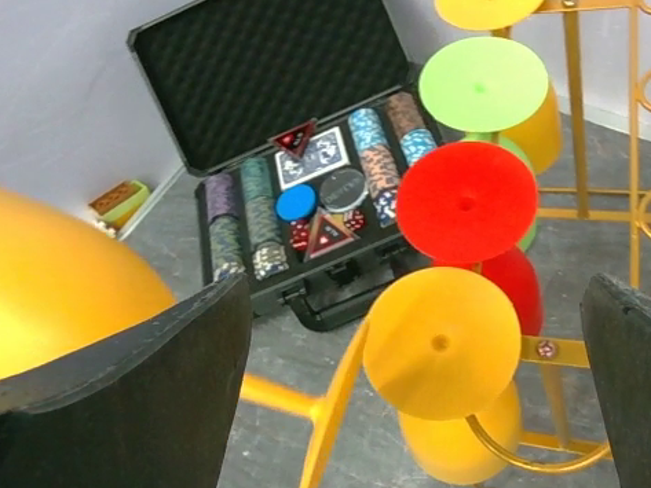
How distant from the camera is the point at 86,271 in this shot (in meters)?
0.228

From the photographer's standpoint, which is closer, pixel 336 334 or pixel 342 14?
pixel 336 334

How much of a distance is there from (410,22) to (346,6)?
0.118 m

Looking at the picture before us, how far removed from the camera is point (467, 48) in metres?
0.353

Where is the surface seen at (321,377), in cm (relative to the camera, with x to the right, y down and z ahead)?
(-0.1, 14.8, 67.8)

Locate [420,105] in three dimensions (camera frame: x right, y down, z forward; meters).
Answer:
(0.120, -0.174, 0.729)

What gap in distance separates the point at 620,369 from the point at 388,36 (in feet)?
2.317

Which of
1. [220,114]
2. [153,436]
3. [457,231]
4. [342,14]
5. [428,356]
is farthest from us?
[220,114]

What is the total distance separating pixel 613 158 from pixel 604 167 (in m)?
0.015

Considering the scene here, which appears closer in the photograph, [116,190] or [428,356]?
[428,356]

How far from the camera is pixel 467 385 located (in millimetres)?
266

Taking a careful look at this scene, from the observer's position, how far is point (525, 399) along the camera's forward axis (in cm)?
57.5

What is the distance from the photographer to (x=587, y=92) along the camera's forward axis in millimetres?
691

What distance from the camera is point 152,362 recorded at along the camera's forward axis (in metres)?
0.100

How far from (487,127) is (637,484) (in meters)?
0.246

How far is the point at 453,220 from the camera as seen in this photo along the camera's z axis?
306mm

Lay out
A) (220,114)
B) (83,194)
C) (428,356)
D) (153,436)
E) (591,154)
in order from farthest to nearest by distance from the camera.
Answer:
1. (83,194)
2. (220,114)
3. (591,154)
4. (428,356)
5. (153,436)

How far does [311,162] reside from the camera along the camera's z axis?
2.473ft

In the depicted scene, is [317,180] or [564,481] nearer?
[564,481]

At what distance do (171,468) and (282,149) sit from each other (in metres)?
0.697

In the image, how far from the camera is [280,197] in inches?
29.49

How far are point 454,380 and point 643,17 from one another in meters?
0.475

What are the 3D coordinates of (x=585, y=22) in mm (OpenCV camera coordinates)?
(284, -243, 604)
